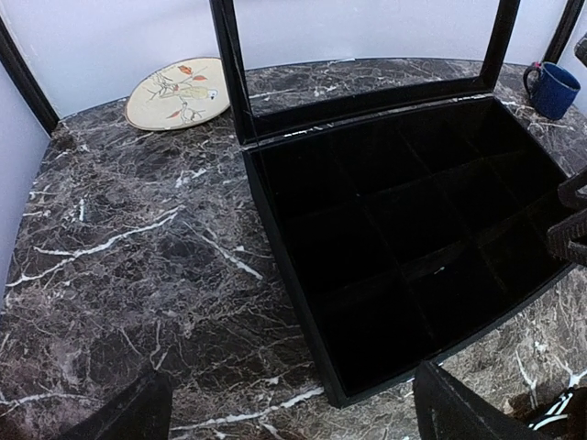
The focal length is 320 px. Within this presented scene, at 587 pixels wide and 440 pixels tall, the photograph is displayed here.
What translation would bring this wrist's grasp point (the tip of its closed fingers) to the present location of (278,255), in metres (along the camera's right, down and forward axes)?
(-0.008, -0.026, 0.166)

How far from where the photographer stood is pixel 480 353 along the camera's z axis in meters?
0.252

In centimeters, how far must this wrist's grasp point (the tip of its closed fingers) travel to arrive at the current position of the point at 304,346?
19.0

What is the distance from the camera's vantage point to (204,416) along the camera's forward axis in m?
0.240

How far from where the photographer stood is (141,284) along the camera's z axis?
31.1 centimetres

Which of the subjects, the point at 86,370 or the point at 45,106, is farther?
the point at 45,106

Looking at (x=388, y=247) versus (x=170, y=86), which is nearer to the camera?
(x=388, y=247)

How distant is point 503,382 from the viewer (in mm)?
232

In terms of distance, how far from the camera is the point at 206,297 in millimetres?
302

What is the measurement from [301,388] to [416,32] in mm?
630

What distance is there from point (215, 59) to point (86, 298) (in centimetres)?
43.7

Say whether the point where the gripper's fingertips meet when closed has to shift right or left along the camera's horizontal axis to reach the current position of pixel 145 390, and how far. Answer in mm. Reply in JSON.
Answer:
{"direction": "left", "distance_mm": 43}

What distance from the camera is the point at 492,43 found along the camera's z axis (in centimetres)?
29.5

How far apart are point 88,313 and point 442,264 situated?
37.3 centimetres

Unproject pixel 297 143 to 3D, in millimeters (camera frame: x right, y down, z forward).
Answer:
(12, -78, 309)

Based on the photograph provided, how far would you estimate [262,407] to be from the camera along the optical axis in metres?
0.244

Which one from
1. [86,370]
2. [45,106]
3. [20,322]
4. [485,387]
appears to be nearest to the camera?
[485,387]

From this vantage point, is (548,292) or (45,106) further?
(45,106)

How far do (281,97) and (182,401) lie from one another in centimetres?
42.7

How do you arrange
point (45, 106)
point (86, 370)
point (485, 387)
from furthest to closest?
point (45, 106)
point (86, 370)
point (485, 387)

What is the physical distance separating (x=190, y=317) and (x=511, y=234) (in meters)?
0.335

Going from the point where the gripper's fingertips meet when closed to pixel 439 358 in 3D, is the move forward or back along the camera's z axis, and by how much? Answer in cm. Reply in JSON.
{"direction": "forward", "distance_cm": 9.9}

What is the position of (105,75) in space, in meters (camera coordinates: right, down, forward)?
(-0.336, -0.272, 0.479)

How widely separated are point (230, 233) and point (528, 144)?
386 mm

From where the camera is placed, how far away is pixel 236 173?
0.384 meters

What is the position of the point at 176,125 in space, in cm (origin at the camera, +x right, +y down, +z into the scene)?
(-15.9, -14.0, 42.5)

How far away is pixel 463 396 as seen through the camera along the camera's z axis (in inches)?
2.54
